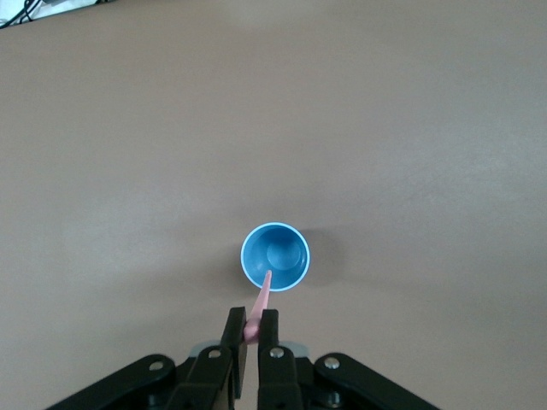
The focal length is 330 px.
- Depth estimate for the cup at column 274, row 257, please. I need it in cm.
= 47.1
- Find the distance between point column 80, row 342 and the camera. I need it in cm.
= 51.2
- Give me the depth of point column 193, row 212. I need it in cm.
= 50.6
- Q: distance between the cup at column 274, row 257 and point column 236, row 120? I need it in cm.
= 21.8
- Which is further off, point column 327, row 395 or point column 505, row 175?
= point column 505, row 175
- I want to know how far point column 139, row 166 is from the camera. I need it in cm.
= 52.5
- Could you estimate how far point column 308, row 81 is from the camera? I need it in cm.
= 50.0
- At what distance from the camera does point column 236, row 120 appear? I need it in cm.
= 51.0
